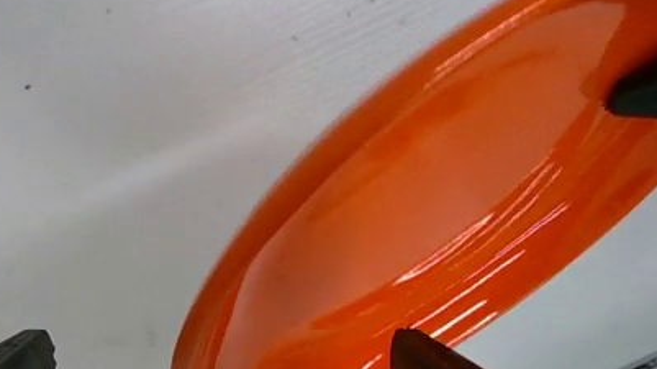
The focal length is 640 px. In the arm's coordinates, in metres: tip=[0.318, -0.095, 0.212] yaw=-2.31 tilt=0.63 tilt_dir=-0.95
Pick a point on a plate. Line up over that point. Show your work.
Plate: pixel (449, 215)
Where the gripper would land: (217, 343)
Offset right in the picture ≈ 0.065 m
Offset up in the picture ≈ 0.023 m
Picture right, in the arm's axes = (cos(yaw), sin(yaw)) = (cos(-2.31), sin(-2.31)) = (-0.674, -0.739)
Picture up, in the arm's axes = (-sin(yaw), cos(yaw)) = (0.739, -0.674)
Move = offset right × picture right + offset up × picture up = 0.065 × (-0.674, -0.739) + 0.023 × (0.739, -0.674) = (-0.027, -0.064) m
Goal = tip + move = (0.318, -0.095) + (-0.027, -0.064) = (0.291, -0.159) m
Length of the move = √((-0.027)² + (-0.064)²) = 0.069 m
Lined up before moving (within 0.02 m)? 0.069 ≥ 0.02, so no
